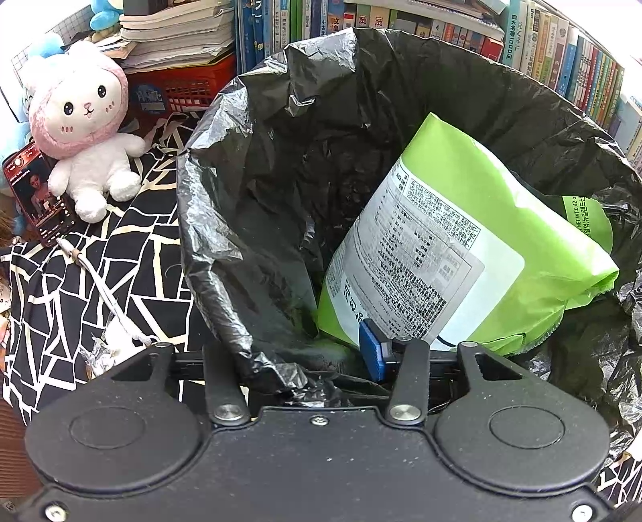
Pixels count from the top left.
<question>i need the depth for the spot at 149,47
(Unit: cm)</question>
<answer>Approx. 32.4 cm</answer>
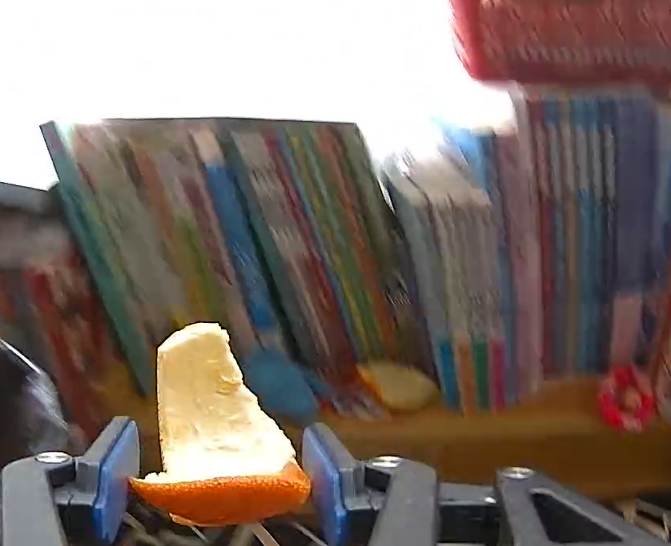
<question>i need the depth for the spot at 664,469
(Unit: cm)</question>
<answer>Approx. 43.6 cm</answer>
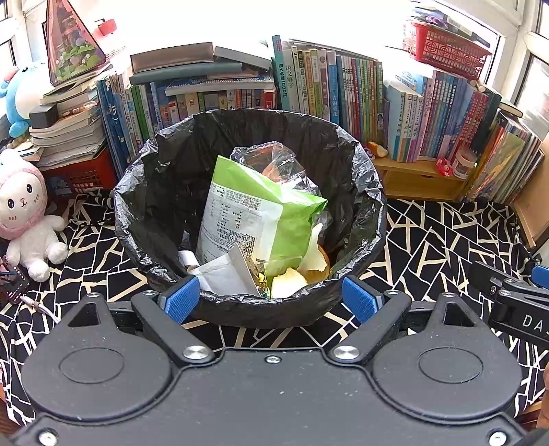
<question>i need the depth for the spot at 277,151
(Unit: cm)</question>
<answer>Approx. 28.5 cm</answer>
